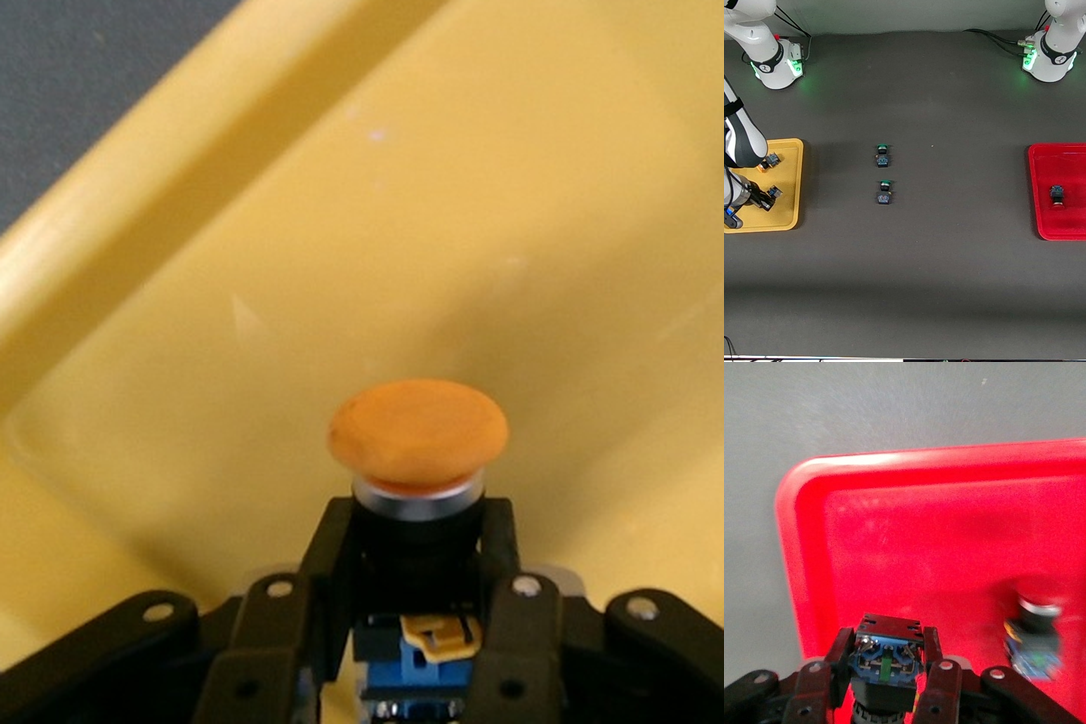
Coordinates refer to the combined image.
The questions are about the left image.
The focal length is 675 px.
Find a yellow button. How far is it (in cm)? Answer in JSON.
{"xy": [415, 447], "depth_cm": 13.6}
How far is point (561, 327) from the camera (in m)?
0.180
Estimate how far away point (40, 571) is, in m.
0.167
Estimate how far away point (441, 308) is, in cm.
17.5
